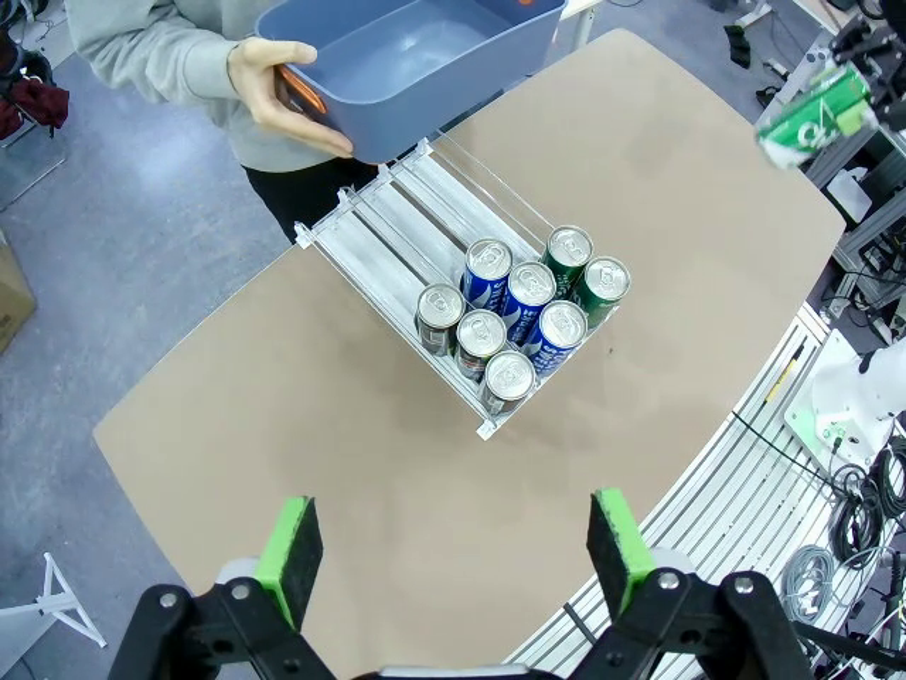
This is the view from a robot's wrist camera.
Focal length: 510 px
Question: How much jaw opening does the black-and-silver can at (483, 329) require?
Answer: 4.7 cm

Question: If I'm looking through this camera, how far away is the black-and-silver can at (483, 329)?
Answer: 52.9 cm

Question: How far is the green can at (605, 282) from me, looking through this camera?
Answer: 53.3 cm

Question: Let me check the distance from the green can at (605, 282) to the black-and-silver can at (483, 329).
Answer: 14.2 cm

